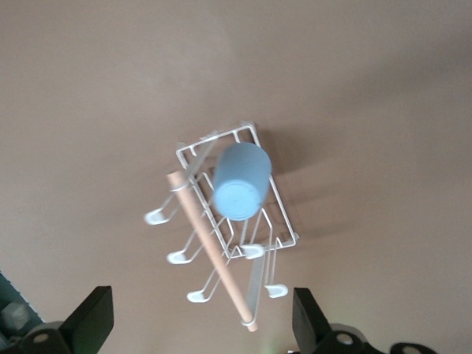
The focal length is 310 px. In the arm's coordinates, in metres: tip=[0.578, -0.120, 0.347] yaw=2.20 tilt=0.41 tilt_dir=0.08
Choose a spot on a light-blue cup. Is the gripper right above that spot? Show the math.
Light-blue cup: at (241, 183)
Going straight down, the gripper lands at: (251, 169)
Gap right in the picture: about -0.009 m
Gap up in the picture: about -0.009 m
Picture right, in the arm's axes = (cos(yaw), sin(yaw)) = (cos(2.20), sin(2.20)) = (-0.589, 0.808)
Picture up, in the arm's axes = (-sin(yaw), cos(yaw)) = (-0.808, -0.589)
Move = gap right * picture right + gap up * picture up = -0.009 * (-0.589, 0.808) + (-0.009) * (-0.808, -0.589) = (0.013, -0.002) m
Target = tip + move = (0.578, -0.120) + (0.013, -0.002) = (0.591, -0.122) m
Distance to move = sqrt(0.013^2 + (-0.002)^2) = 0.013 m
Lined up (within 0.02 m)? 0.013 < 0.02, so yes
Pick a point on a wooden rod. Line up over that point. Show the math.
Wooden rod: at (207, 234)
Going straight down, the gripper lands at: (251, 169)
Gap right in the picture: about -0.046 m
Gap up in the picture: about -0.073 m
Picture right, in the arm's axes = (cos(yaw), sin(yaw)) = (cos(2.20), sin(2.20)) = (-0.589, 0.808)
Picture up, in the arm's axes = (-sin(yaw), cos(yaw)) = (-0.808, -0.589)
Move = gap right * picture right + gap up * picture up = -0.046 * (-0.589, 0.808) + (-0.073) * (-0.808, -0.589) = (0.086, 0.006) m
Target = tip + move = (0.578, -0.120) + (0.086, 0.006) = (0.664, -0.114) m
Distance to move = sqrt(0.086^2 + 0.006^2) = 0.086 m
Already lined up (within 0.02 m)? 0.086 >= 0.02, so no
